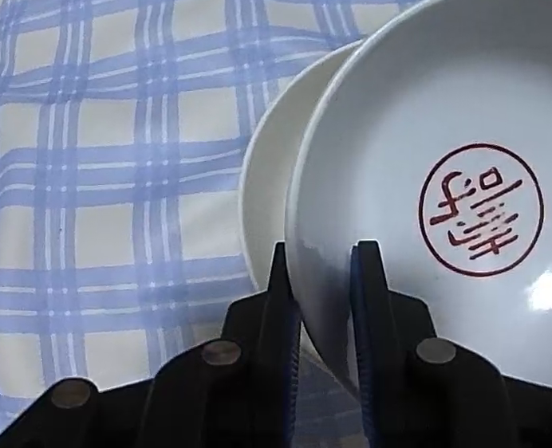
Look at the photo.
farther object (the spot at pixel (x=226, y=139) | the spot at pixel (x=372, y=349)):
spot at pixel (x=226, y=139)
shallower of the spot at pixel (x=502, y=4) and the spot at pixel (x=258, y=13):
spot at pixel (x=502, y=4)
depth at the spot at pixel (x=452, y=269) (metres):
0.140
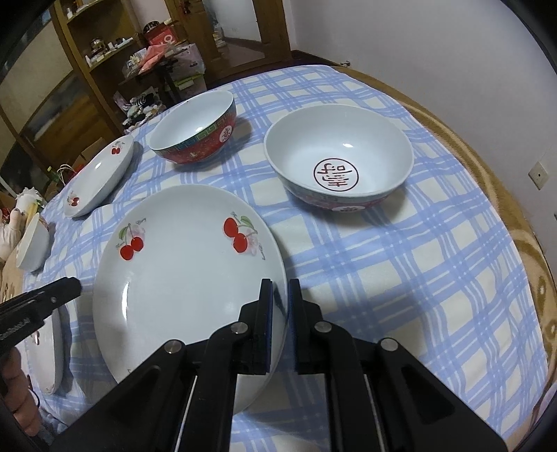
farther object (the spot at pixel (x=136, y=246) | the spot at pixel (x=420, y=142)):
spot at pixel (x=420, y=142)
shallower of the spot at pixel (x=420, y=302) and the spot at pixel (x=373, y=133):
spot at pixel (x=420, y=302)
depth at the spot at pixel (x=160, y=300) (metres):
0.155
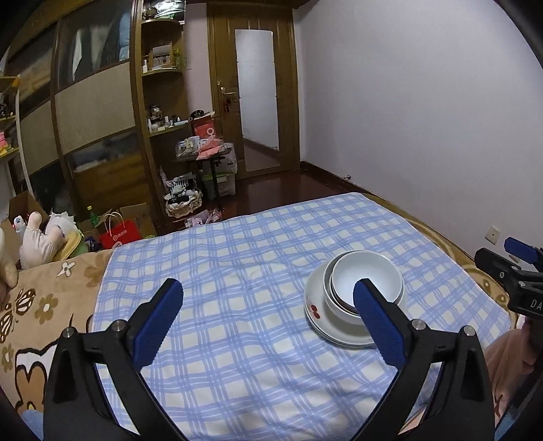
farther object (the spot at pixel (x=153, y=94) | the spot at pixel (x=362, y=204)):
spot at pixel (x=153, y=94)
shallower of the spot at pixel (x=138, y=134) and the spot at pixel (x=216, y=335):
spot at pixel (x=216, y=335)
depth at the spot at pixel (x=299, y=341) (metres):
0.289
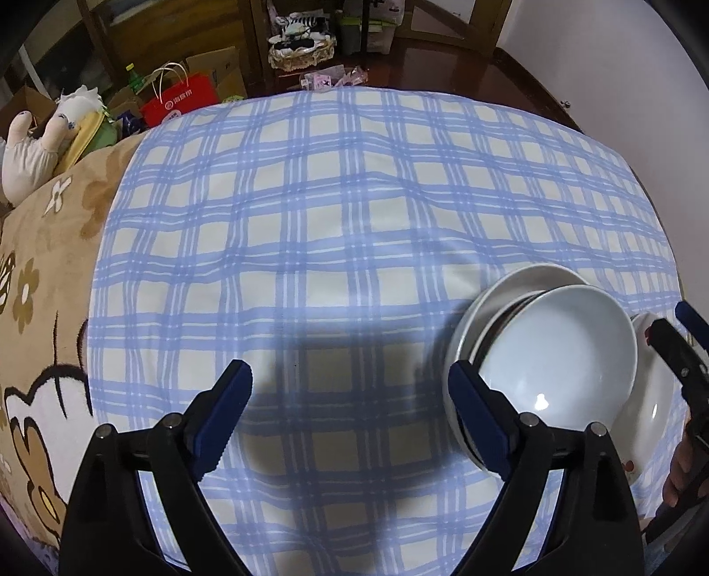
farther object (the spot at pixel (x=227, y=318) | the spot at pixel (x=552, y=382)):
spot at pixel (x=227, y=318)
shallower of the spot at pixel (x=308, y=71) and the spot at pixel (x=453, y=184):
spot at pixel (x=453, y=184)
depth at the spot at pixel (x=513, y=383) (metres):
0.132
